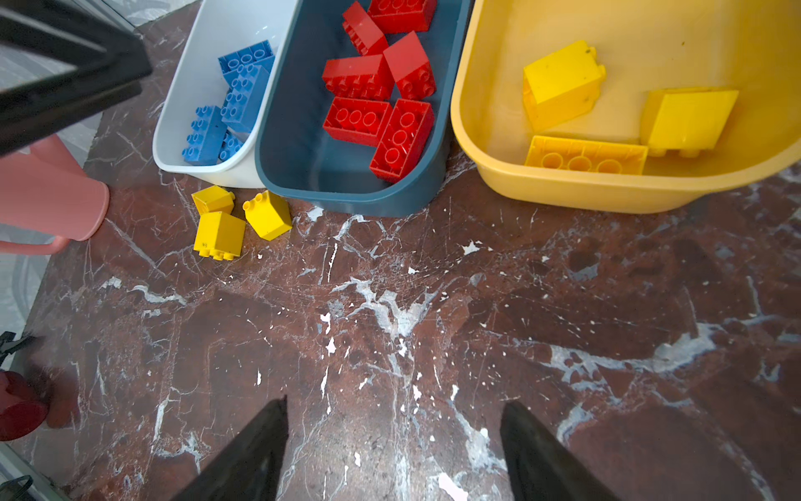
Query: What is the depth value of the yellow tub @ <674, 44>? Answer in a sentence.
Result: The distance from the camera to the yellow tub comes out to 7.8 inches.
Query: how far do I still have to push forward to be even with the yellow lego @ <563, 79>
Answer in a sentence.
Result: Along the gripper's pointing direction, the yellow lego @ <563, 79> lies ahead of the fingertips by 6.1 inches.
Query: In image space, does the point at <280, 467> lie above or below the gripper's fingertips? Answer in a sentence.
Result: The point at <280, 467> appears below the gripper's fingertips in the 2D image.
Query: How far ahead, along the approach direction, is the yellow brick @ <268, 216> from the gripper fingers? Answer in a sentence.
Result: The forward offset of the yellow brick @ <268, 216> from the gripper's fingertips along the approach axis is 7.9 inches.
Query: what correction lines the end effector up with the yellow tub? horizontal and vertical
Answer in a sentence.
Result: To aim the arm at the yellow tub, jog it 7.8 inches to the right and 4.8 inches up.
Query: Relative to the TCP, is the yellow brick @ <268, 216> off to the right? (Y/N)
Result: N
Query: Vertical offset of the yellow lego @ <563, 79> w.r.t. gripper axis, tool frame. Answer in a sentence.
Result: The up/down offset of the yellow lego @ <563, 79> from the tool axis, in the end effector's frame, is 4.0 inches up.
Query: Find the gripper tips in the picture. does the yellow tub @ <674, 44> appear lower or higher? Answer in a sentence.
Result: The yellow tub @ <674, 44> is higher in the picture.
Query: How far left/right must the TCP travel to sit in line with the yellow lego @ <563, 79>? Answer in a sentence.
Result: Measured sideways from the fingers, the position of the yellow lego @ <563, 79> is 4.5 inches to the right.
